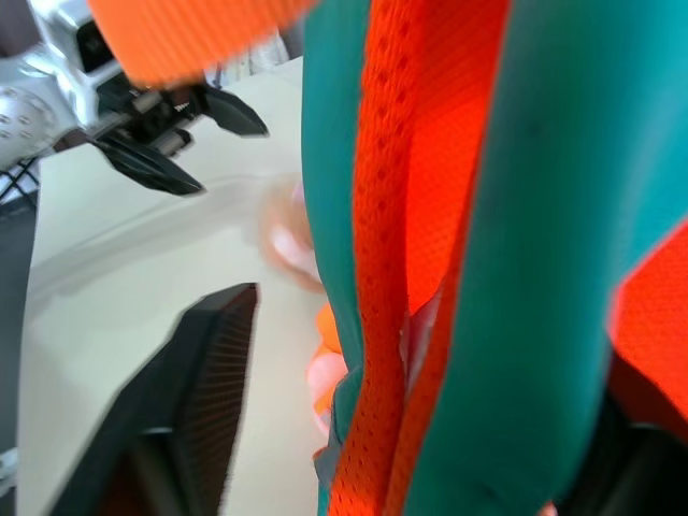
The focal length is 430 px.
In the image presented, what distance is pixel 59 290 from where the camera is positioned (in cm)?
37.9

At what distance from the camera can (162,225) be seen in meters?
0.410

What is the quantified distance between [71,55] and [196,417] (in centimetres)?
25.3

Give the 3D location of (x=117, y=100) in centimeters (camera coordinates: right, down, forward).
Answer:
(-13.6, -9.7, 25.9)

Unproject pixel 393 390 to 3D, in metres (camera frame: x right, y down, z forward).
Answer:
(0.010, 0.024, 0.077)

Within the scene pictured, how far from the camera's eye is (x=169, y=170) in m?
0.261

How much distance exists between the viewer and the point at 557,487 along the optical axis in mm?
63

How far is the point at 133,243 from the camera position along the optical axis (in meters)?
0.401

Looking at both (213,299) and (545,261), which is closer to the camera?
(545,261)

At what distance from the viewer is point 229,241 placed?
362 mm

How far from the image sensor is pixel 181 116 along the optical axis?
0.951 ft

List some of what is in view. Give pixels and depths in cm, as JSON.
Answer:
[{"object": "teal strap", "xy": [516, 246], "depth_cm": 5.7}]

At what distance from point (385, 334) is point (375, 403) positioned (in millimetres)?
13

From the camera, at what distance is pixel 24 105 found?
10.89 inches

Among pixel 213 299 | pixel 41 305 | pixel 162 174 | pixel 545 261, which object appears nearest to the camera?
pixel 545 261

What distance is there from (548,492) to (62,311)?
0.397 metres

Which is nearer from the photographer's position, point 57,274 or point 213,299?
point 213,299

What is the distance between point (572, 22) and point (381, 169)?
0.098ft
